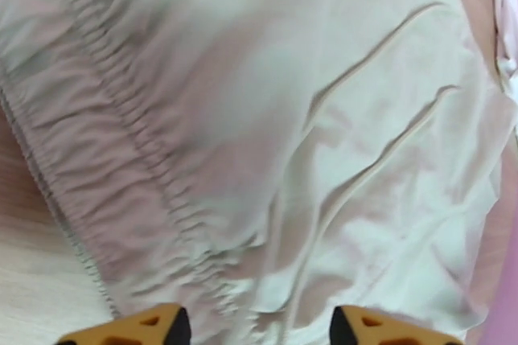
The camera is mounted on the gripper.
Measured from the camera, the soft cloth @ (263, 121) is 6.1 inches away.
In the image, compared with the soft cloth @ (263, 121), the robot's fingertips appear lower.
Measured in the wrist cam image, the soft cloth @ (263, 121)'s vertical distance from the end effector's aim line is 1.1 inches up.
